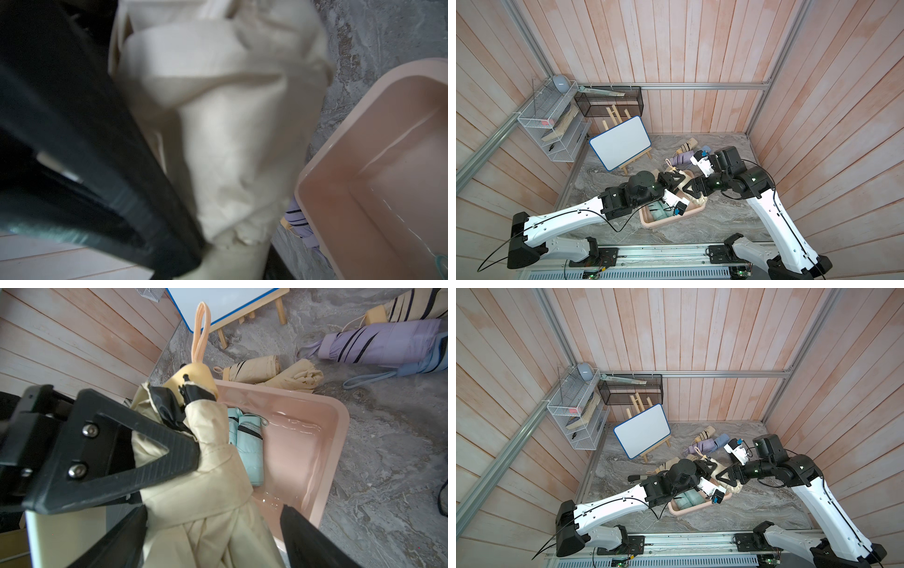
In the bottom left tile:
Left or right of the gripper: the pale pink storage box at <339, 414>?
The answer is right.

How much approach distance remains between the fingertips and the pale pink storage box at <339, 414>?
Roughly 14.3 centimetres.

